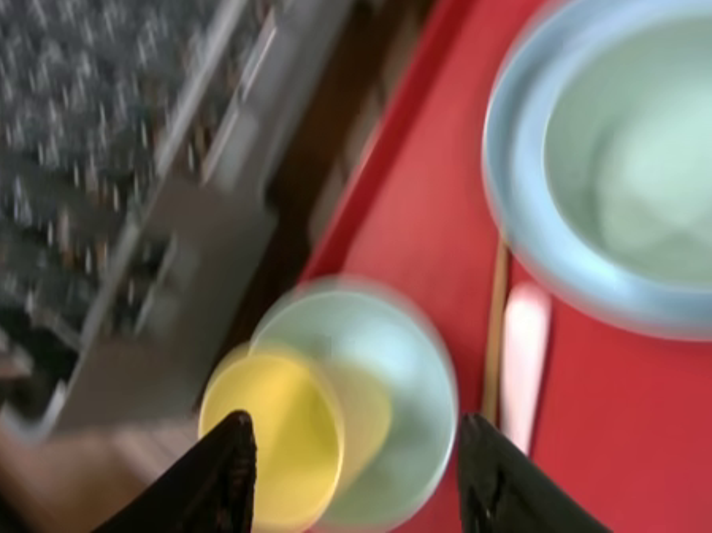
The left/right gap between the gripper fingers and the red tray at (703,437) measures 15.8 cm right.
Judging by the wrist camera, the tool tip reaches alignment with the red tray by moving down.
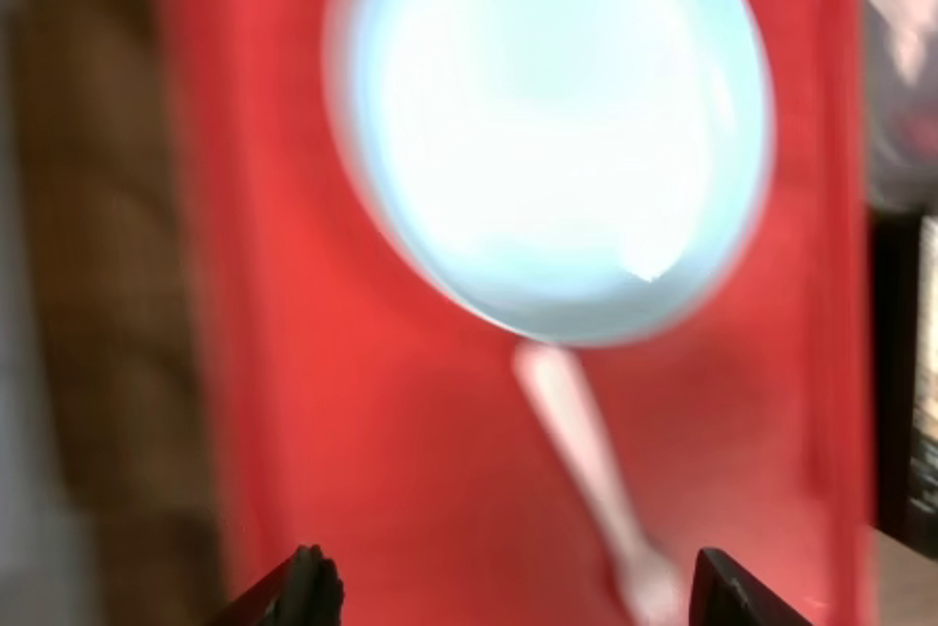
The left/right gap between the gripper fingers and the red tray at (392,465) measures 4.6 cm left.
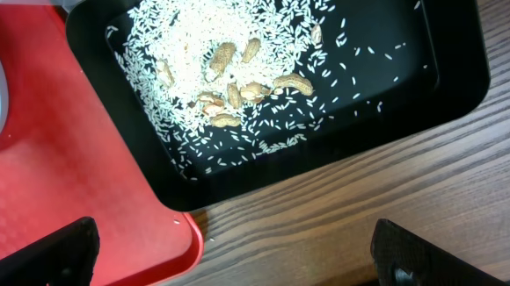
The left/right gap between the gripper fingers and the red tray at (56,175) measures 18.7 cm left.
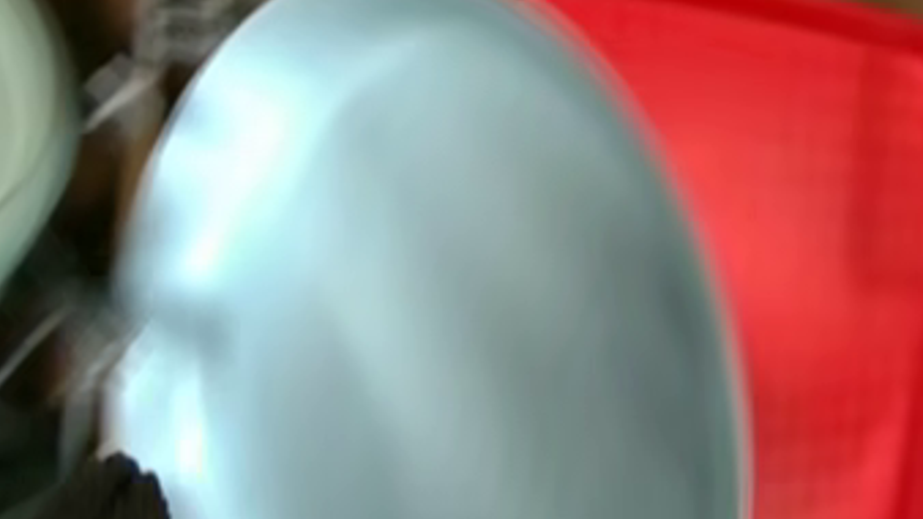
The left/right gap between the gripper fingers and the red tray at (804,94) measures 9.8 cm right.
